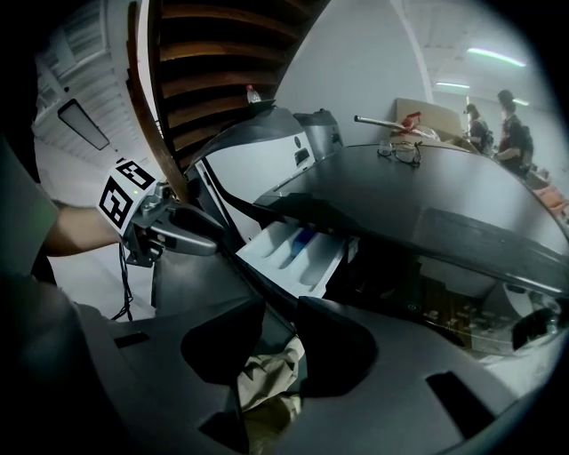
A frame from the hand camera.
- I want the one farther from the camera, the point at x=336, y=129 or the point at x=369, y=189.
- The point at x=336, y=129
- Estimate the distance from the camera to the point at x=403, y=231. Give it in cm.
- 9.8 cm
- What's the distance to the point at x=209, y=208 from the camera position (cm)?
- 72.1 cm
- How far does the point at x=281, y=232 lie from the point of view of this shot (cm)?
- 25.9 cm
